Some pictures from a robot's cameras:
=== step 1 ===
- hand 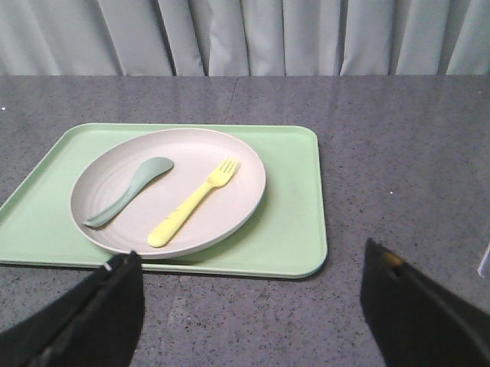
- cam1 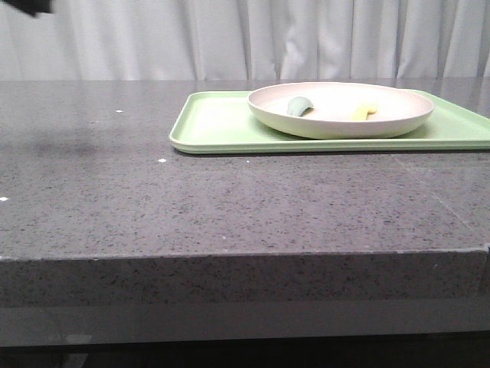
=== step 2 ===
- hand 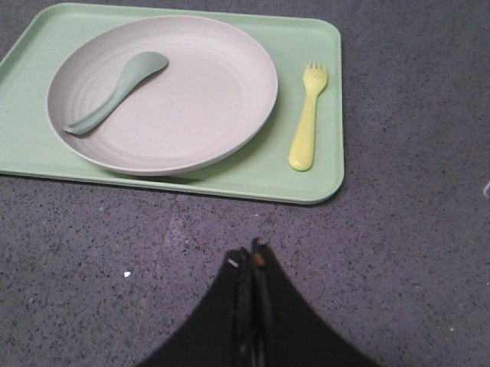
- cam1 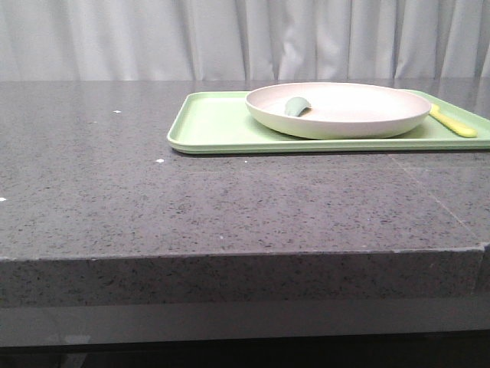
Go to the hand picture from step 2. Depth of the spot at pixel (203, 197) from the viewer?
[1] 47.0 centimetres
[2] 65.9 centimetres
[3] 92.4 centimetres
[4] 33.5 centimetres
4
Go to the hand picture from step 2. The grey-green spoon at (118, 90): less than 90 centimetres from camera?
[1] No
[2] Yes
2
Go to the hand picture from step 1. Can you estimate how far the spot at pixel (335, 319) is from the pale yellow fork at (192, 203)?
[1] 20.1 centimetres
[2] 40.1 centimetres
1
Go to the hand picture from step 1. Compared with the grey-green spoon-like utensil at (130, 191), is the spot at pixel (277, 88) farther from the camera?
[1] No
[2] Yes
2
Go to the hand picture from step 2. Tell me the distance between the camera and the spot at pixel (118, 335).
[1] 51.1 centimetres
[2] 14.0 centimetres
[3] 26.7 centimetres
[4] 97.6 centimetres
3
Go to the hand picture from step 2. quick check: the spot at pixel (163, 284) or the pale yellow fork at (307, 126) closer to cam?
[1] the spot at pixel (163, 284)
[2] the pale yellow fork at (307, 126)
1
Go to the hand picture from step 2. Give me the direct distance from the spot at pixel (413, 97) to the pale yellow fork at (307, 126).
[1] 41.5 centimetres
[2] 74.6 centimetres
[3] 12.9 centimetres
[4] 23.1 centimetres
3
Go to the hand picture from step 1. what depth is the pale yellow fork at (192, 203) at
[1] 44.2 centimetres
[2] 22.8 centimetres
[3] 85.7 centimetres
1
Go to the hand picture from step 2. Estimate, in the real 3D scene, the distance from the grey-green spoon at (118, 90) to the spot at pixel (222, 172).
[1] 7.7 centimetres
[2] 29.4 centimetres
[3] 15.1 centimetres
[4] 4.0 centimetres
3
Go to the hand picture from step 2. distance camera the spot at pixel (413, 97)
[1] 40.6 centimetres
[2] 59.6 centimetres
1
